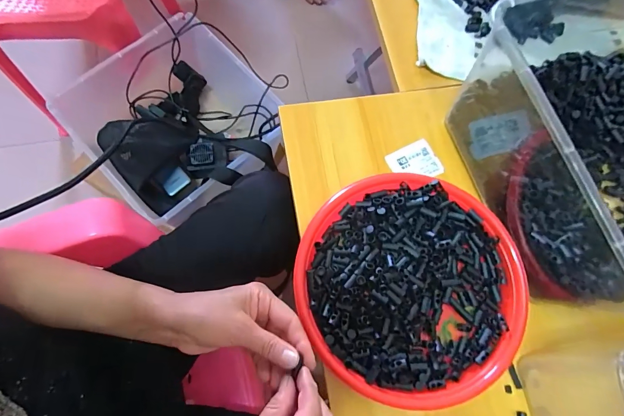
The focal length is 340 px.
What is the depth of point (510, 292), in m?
0.355
